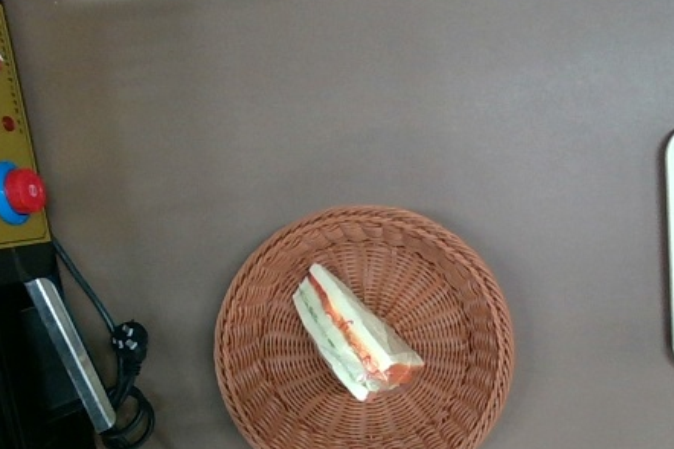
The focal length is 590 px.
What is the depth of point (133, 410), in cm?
63.8
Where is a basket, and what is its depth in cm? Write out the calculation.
Location: (266, 408)
Edges: (214, 350), (514, 350)
Apparent size = 514 − 214 = 300 px
True size ≈ 29.4 cm
Depth = focal length × true size / apparent size = 590 × 29.4 / 300 = 57.8 cm
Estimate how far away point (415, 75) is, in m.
0.595
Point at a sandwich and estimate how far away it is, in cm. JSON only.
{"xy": [351, 332], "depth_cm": 53.2}
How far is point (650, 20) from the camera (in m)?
0.588
